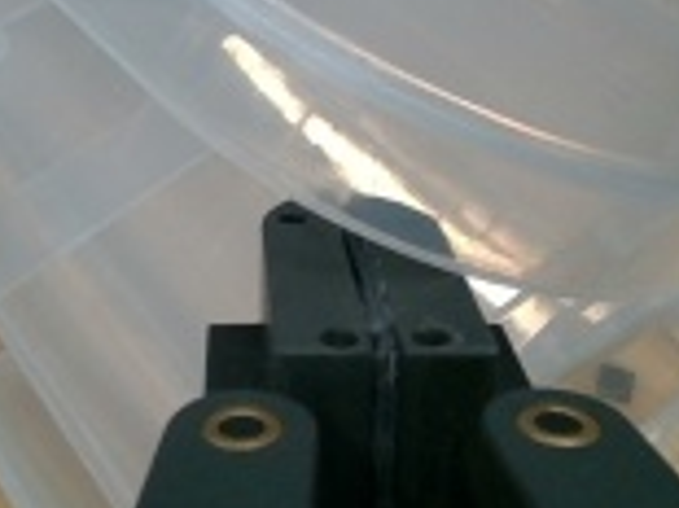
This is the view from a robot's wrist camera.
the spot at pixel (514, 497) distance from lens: 2.6 inches
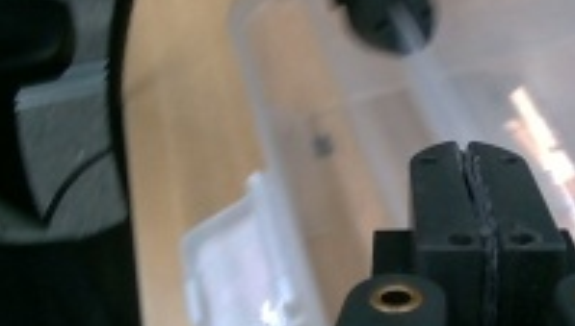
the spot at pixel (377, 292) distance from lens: 2.8 inches
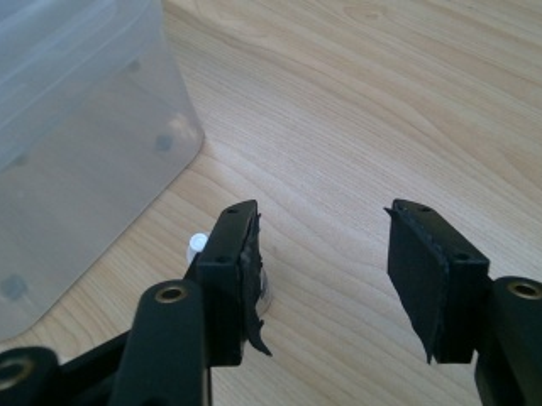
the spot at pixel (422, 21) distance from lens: 10.8 inches
